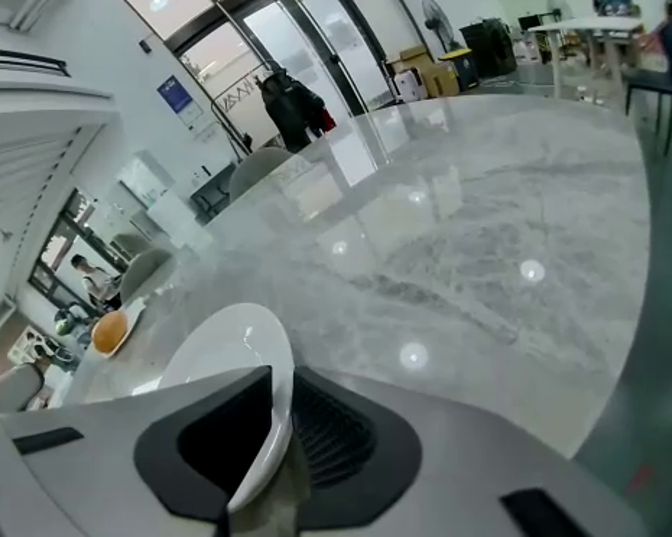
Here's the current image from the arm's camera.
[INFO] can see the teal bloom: false
